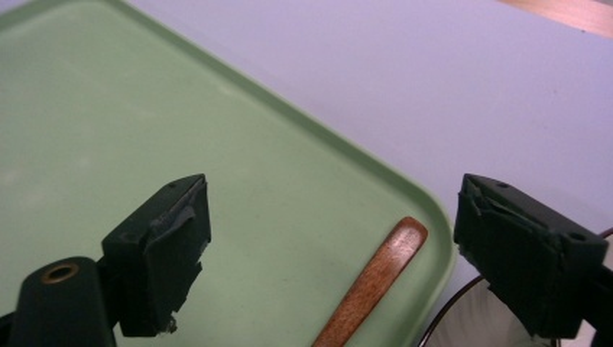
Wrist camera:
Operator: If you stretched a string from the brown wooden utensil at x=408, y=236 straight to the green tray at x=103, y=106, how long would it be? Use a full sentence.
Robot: distance from the brown wooden utensil at x=408, y=236 to the green tray at x=103, y=106 is roughly 21.8 centimeters
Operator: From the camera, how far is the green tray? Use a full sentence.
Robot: The green tray sits 21.8 centimeters from the camera.
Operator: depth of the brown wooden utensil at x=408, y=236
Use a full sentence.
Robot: The camera sees the brown wooden utensil at x=408, y=236 at a depth of 16.4 centimeters.
